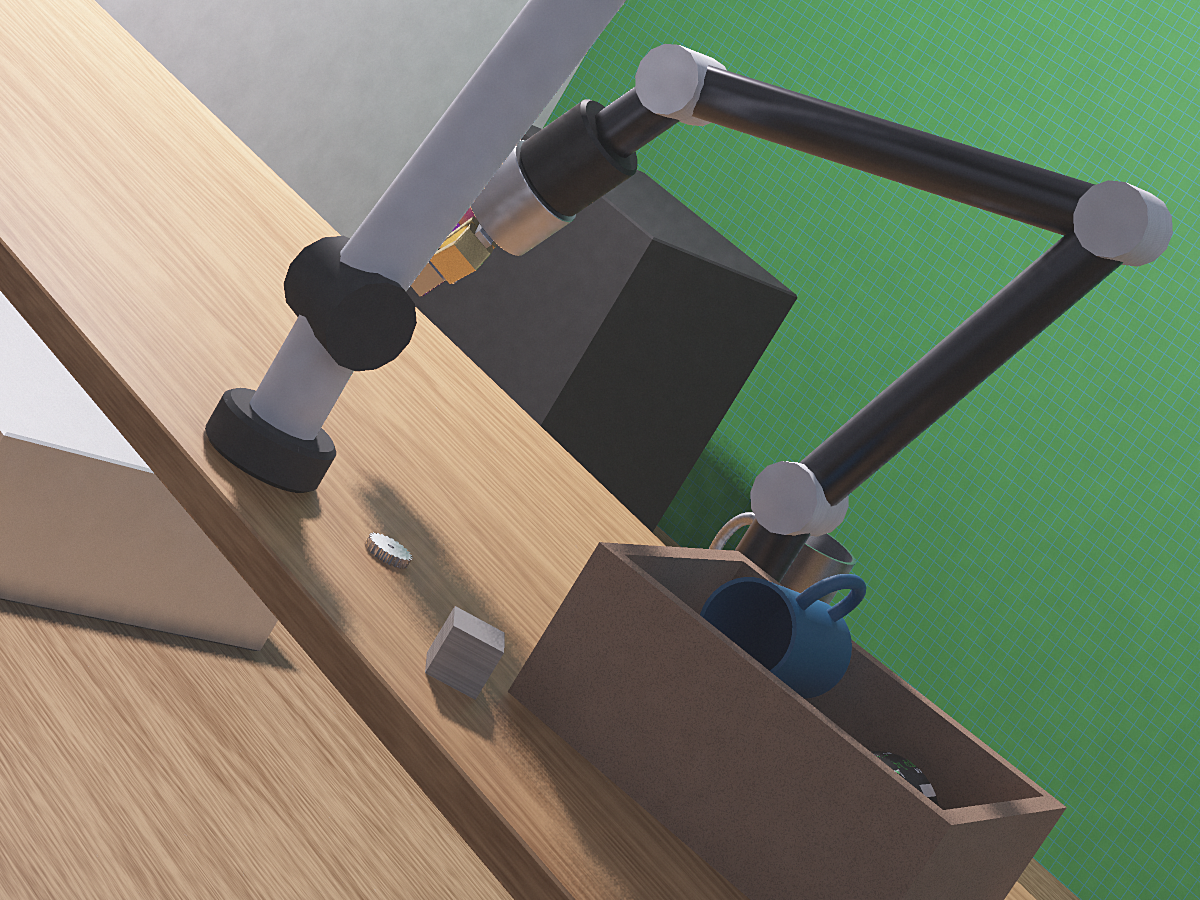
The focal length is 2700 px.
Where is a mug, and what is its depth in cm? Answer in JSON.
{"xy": [769, 628], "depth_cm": 185.4}
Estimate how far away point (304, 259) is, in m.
1.90
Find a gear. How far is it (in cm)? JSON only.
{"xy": [388, 550], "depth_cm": 188.7}
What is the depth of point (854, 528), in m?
5.49
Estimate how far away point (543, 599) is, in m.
2.00
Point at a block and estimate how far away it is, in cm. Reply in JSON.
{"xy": [465, 653], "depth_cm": 173.1}
